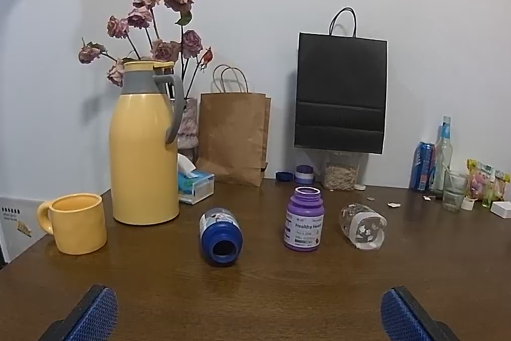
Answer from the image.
> Does nudging the purple bottle at <305, 209> toward the right edge of the picture mean closing in on the yellow mug at <71, 218> sideways?
a. yes b. no
b
> Asked to hand over the left-hand one of the two as seen in the picture, which would you give, the yellow mug at <71, 218> or the purple bottle at <305, 209>?
a. the yellow mug b. the purple bottle
a
